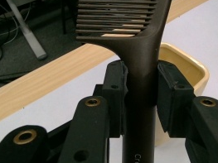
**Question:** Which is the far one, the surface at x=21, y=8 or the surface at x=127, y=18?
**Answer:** The surface at x=21, y=8

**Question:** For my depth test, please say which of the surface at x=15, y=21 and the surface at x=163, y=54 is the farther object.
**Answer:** The surface at x=15, y=21

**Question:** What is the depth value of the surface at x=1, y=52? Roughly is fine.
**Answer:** 150 cm

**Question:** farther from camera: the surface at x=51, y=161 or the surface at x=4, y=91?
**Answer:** The surface at x=4, y=91

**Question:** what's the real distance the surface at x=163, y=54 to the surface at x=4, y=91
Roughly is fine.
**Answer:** 32 cm

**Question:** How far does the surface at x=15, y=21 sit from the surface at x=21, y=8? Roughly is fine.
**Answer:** 16 cm

